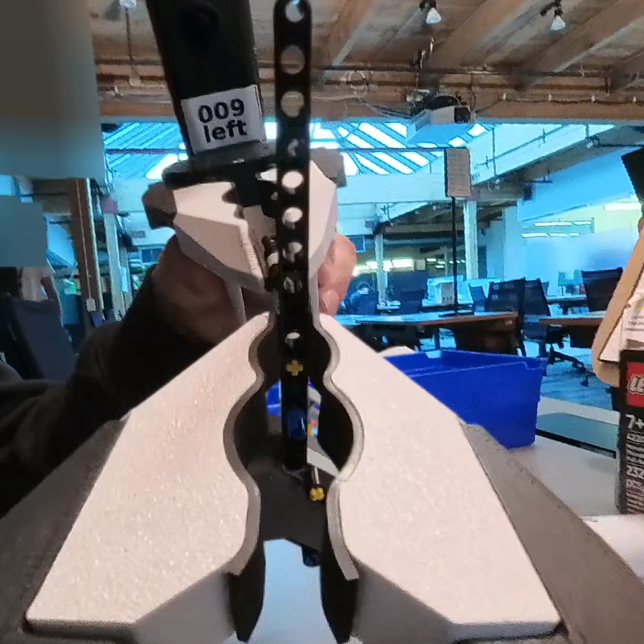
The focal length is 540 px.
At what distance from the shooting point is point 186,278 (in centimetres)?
26.8

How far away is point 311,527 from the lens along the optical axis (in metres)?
0.175

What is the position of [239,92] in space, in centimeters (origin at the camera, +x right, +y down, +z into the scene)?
(-4.3, -11.2, 27.9)

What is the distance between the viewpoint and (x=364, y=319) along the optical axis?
4583 mm

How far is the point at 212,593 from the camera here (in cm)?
6.5

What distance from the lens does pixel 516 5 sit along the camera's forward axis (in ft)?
15.625

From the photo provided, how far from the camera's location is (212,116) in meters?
0.283

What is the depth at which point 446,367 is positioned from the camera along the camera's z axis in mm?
827

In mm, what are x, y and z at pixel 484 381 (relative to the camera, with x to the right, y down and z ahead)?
(180, 72, 617)

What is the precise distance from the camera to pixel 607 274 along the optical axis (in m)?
4.631

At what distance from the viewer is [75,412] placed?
323mm
